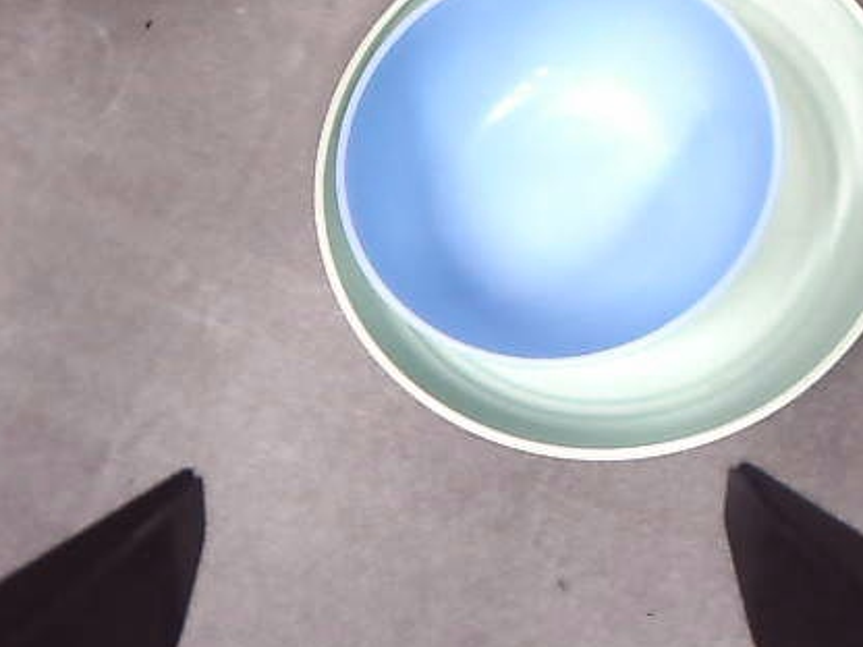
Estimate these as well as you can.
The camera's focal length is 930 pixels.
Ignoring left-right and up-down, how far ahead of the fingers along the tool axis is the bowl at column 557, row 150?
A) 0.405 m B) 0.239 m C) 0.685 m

B

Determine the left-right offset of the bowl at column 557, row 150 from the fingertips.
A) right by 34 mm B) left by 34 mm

A

